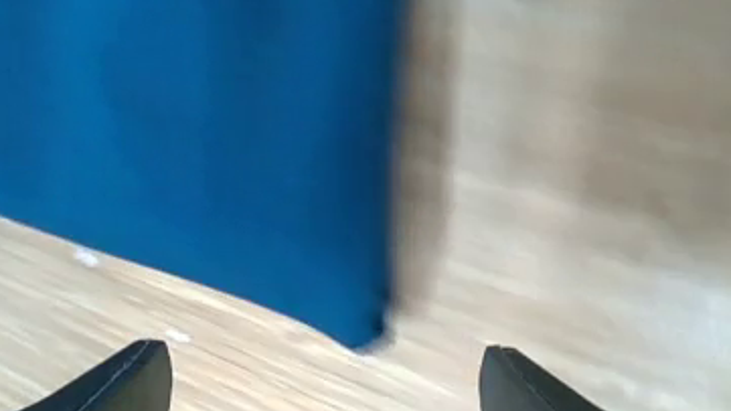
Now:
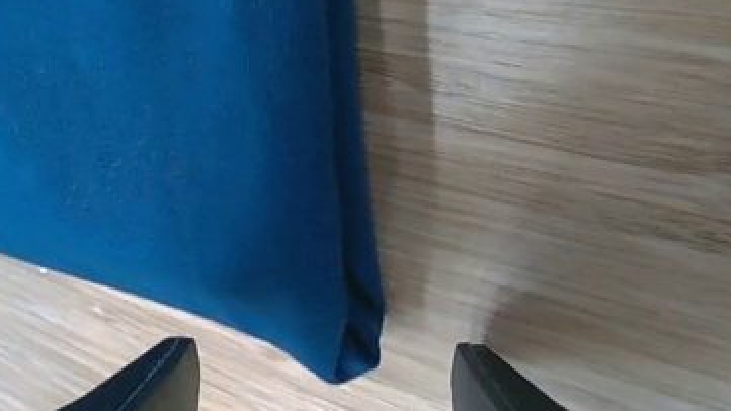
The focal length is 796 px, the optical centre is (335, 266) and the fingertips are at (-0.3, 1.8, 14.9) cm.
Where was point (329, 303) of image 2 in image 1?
[364, 290]
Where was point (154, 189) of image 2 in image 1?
[230, 194]
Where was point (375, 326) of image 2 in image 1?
[389, 314]
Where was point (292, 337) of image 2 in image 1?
[330, 315]
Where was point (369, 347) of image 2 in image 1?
[385, 330]
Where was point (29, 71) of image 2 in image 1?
[131, 91]
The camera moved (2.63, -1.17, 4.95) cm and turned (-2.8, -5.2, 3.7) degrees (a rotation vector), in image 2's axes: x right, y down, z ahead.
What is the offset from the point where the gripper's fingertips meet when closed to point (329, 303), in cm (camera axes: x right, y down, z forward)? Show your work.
Match in image 1: (364, 290)
Lens distortion: small
Without the rotation = (364, 290) rotated by (2.8, 5.2, -3.7) degrees = (437, 247)
Disparity in x = 437 − 329 = 108 px
Pixels from centre = 437 − 335 = 102 px
Depth = (focal length × move right − pixels from centre × move ahead) / disparity = (796 × 2.63 − 102 × 4.95) / 108 = (2093.48 − 504.9) / 108 = 1588.58 / 108 = 14.7 cm
Right of the camera = (x − centre x) × depth / focal length = (329 − 335) × 14.7 / 796 = -0.1 cm
Down from the camera = (y − centre y) × depth / focal length = (303 − 266) × 14.7 / 796 = 0.7 cm
Offset = (right, down, depth) − fingertips = (-0.1, 0.7, 14.7) − (-0.3, 1.8, 14.9) = (0.2, -1.1, -0.2) cm
Between the fingers? maybe
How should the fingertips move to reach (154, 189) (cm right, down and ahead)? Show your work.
Match in image 1: (230, 194)
Lens distortion: small
Without the rotation = (230, 194) rotated by (2.8, 5.2, -3.7) degrees = (297, 160)
Disparity in x = 297 − 154 = 143 px
Pixels from centre = 297 − 335 = -38 px
Depth = (focal length × move right − pixels from centre × move ahead) / disparity = (796 × 2.63 − (-38) × 4.95) / 143 = (2093.48 − (-188.1)) / 143 = 2281.58 / 143 = 16.0 cm
Right of the camera = (x − centre x) × depth / focal length = (154 − 335) × 16.0 / 796 = -3.6 cm
Down from the camera = (y − centre y) × depth / focal length = (189 − 266) × 16.0 / 796 = -1.5 cm
Offset = (right, down, depth) − fingertips = (-3.6, -1.5, 16.0) − (-0.3, 1.8, 14.9) = (-3.3, -3.3, 1.1) cm
Between the fingers? no
